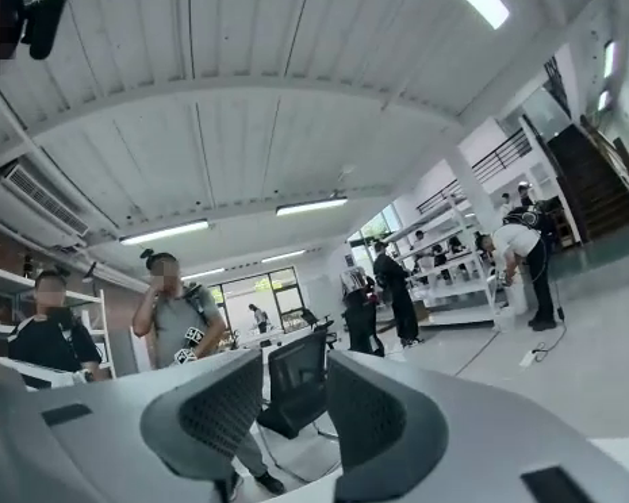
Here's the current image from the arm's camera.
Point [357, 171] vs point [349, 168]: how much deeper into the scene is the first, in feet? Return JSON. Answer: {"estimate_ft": 2.0}
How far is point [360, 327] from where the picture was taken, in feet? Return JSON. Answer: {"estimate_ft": 6.3}
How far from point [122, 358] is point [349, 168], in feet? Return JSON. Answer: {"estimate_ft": 14.1}
